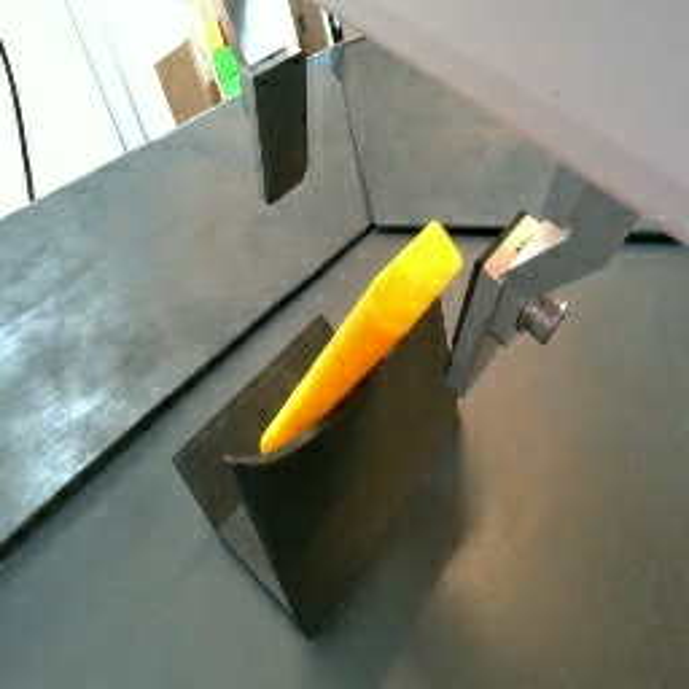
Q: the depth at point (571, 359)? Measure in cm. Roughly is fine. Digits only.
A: 24
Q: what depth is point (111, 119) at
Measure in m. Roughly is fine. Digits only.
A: 0.50
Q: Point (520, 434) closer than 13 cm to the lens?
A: no
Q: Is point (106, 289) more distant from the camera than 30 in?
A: no
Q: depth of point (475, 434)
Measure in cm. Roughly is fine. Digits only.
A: 22
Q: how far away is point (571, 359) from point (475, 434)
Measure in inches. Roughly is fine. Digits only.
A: 3
